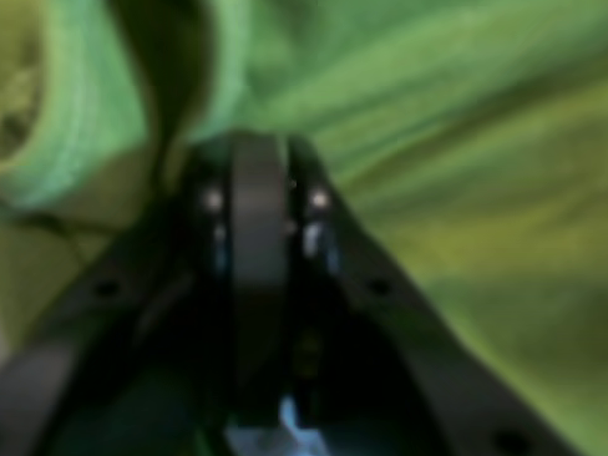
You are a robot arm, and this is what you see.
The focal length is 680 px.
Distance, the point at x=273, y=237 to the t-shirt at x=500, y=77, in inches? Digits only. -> 3.1
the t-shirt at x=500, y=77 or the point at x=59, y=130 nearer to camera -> point at x=59, y=130
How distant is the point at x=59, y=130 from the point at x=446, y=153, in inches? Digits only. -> 3.1
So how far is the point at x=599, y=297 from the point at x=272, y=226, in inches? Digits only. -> 3.9
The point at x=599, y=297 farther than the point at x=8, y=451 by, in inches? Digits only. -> 3.9
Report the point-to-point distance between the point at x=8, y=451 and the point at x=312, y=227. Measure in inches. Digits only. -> 2.0
